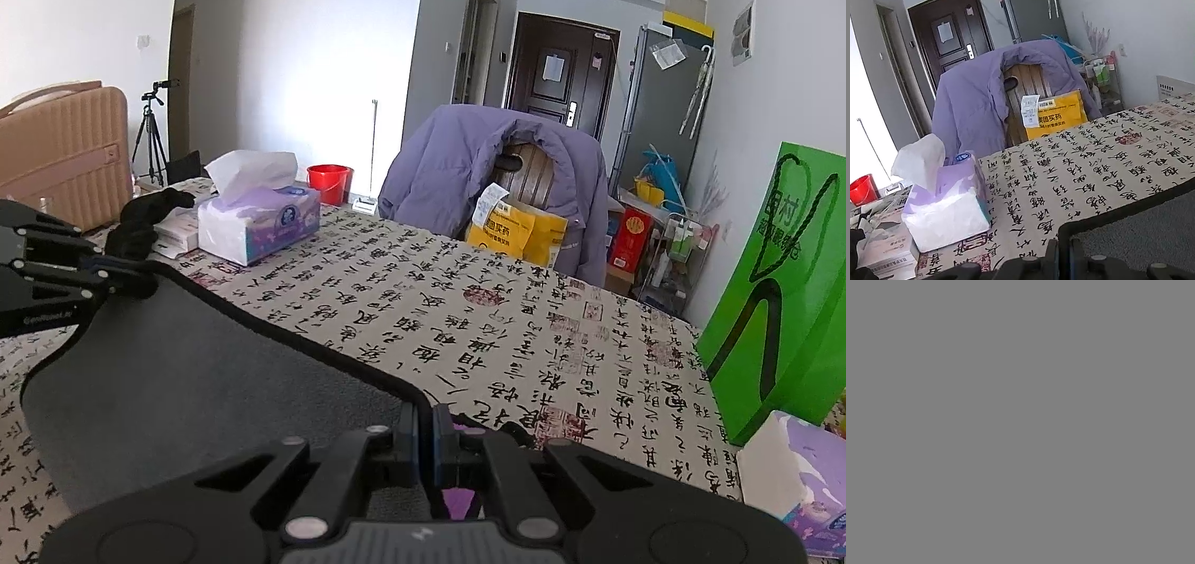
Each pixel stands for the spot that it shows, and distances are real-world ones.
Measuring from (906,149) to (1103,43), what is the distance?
203.7 cm

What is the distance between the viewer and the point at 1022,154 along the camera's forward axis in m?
0.51

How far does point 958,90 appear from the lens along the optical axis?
3.007 feet

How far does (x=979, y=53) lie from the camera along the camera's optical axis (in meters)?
4.58

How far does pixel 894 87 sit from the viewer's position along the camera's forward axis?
9.759 ft

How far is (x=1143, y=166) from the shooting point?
350 mm

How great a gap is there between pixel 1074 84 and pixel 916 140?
9.160ft

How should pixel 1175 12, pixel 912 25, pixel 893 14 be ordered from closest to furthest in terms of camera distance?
pixel 1175 12 < pixel 893 14 < pixel 912 25

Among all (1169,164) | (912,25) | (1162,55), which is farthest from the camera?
(912,25)

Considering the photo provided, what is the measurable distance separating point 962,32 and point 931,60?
0.70m

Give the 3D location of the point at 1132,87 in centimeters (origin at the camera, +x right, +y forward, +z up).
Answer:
(75.2, 180.4, 39.0)

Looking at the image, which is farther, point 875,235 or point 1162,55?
point 1162,55

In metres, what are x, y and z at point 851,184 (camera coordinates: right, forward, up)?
(-1.837, 2.506, -0.399)

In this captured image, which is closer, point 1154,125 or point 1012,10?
point 1154,125

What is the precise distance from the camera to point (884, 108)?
2540mm

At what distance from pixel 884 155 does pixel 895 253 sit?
2.58 m

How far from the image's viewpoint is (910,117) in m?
3.29

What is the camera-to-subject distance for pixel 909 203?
1.032 ft

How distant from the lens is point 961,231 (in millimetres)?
317

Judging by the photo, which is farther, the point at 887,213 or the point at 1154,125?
the point at 1154,125

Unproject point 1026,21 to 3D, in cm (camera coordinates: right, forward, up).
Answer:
(0.2, 282.8, 129.7)

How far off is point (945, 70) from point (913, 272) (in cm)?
465.8

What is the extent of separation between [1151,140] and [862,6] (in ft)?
10.29
